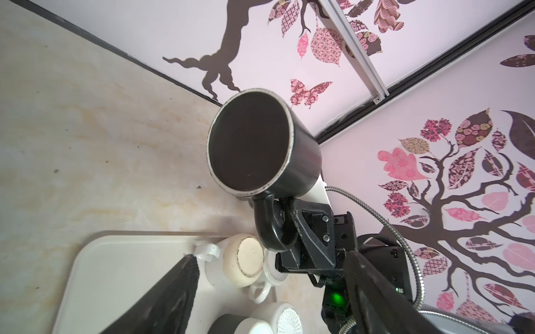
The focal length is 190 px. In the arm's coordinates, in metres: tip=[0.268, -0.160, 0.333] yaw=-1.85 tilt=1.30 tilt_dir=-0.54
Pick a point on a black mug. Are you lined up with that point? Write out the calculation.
Black mug: pixel (262, 149)
Where the gripper would land if it went straight down: (114, 315)
Offset right in the image ≈ -0.008 m (as if seen from straight overhead; perspective puts the point's pixel right of the landing spot)
Offset up in the image ≈ 0.072 m
Image right, in the arm's axes = (cos(yaw), sin(yaw)) = (cos(-1.85), sin(-1.85)) = (-0.276, -0.961)
Image up, in the arm's axes = (-sin(yaw), cos(yaw)) = (0.961, -0.276)
Move = offset right × image right + offset up × image up = -0.008 × (-0.276, -0.961) + 0.072 × (0.961, -0.276) = (0.071, -0.012) m
Goal = tip + move = (0.268, -0.160) + (0.071, -0.012) = (0.339, -0.172) m
Length of the move = √(0.071² + (-0.012)²) = 0.072 m
Lined up (within 0.02 m)? 0.072 ≥ 0.02, so no
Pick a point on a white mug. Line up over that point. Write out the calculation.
White mug: pixel (235, 258)
Where the gripper would land if it went straight down: (114, 315)
Offset right in the image ≈ 0.131 m
Offset up in the image ≈ 0.077 m
Image right, in the arm's axes = (cos(yaw), sin(yaw)) = (cos(-1.85), sin(-1.85)) = (-0.276, -0.961)
Image up, in the arm's axes = (-sin(yaw), cos(yaw)) = (0.961, -0.276)
Move = offset right × image right + offset up × image up = 0.131 × (-0.276, -0.961) + 0.077 × (0.961, -0.276) = (0.038, -0.147) m
Goal = tip + move = (0.268, -0.160) + (0.038, -0.147) = (0.306, -0.307) m
Length of the move = √(0.038² + (-0.147)²) = 0.152 m
Already lined up (within 0.02 m)? 0.152 ≥ 0.02, so no
